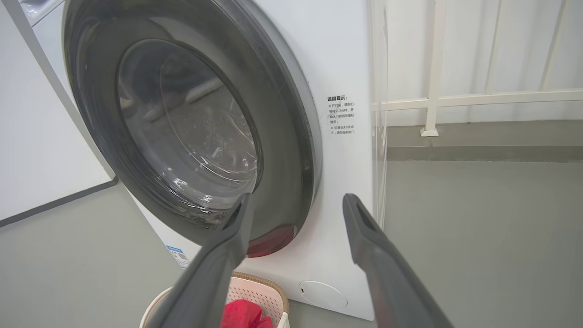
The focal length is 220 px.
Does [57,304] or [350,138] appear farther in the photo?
[57,304]

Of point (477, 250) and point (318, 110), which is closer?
point (318, 110)

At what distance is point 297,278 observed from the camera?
44.6 centimetres

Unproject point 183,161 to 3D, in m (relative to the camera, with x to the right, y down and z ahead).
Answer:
(-0.234, -0.009, 0.469)

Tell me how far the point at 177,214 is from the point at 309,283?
30.0 centimetres

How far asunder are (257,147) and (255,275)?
352 millimetres

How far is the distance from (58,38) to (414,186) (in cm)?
99.6

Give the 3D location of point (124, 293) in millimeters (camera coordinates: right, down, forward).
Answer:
(-507, 383, 643)

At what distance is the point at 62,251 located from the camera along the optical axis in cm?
86.7

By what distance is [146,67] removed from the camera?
350 millimetres

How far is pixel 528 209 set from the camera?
632mm

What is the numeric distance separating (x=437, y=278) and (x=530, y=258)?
23.1 cm

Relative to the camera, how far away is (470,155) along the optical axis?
0.85 metres

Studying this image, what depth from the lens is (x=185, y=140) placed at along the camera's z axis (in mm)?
441

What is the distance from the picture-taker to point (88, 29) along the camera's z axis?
0.947 feet

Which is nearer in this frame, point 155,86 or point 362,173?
point 362,173

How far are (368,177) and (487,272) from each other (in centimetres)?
48.0

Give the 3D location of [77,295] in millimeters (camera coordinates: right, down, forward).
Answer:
(-687, 412, 665)

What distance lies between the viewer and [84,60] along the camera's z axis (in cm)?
32.8

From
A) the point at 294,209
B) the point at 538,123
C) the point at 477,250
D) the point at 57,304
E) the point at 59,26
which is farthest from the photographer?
the point at 538,123

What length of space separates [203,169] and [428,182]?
2.502 feet

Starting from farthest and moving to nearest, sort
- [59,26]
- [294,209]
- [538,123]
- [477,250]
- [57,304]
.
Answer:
[538,123] > [57,304] > [477,250] > [59,26] > [294,209]

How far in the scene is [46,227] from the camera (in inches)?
41.49
